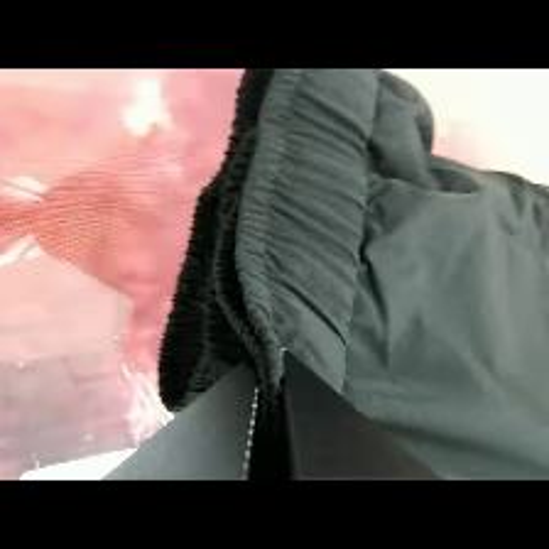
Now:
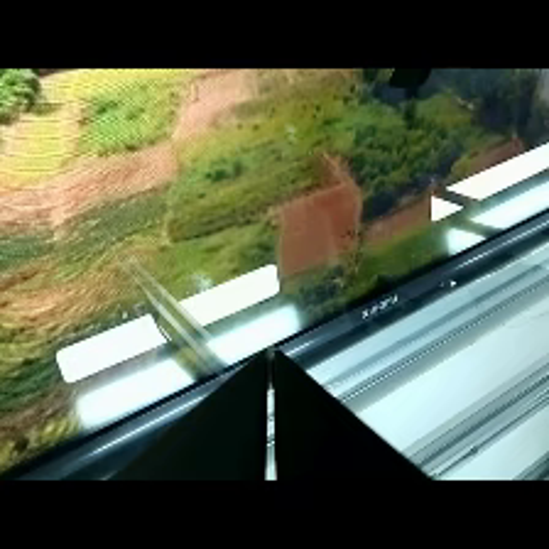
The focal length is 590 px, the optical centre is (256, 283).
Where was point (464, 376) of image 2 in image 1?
out of view
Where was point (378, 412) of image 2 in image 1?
out of view
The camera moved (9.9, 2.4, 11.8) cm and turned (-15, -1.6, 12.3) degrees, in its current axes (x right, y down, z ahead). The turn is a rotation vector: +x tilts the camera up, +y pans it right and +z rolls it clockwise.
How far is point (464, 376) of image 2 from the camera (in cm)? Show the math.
In image 1: out of view, so can't triangulate
Depth: about 42.4 cm
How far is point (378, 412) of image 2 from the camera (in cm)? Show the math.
In image 1: out of view, so can't triangulate
Depth: about 38.7 cm
